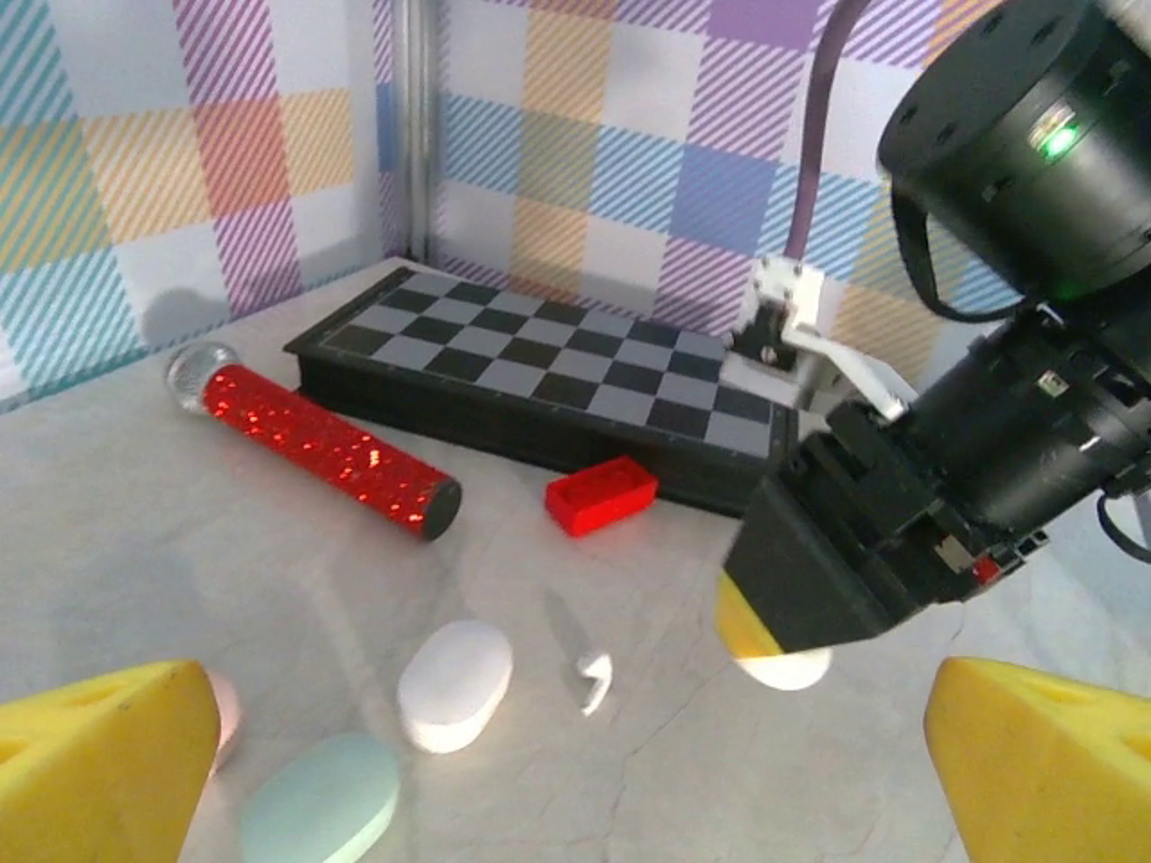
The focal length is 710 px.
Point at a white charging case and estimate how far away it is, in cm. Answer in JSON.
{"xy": [454, 684], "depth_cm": 30.2}
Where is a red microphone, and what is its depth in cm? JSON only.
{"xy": [389, 480], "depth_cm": 40.2}
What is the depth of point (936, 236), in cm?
59.0
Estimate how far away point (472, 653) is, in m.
0.316
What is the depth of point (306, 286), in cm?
71.2
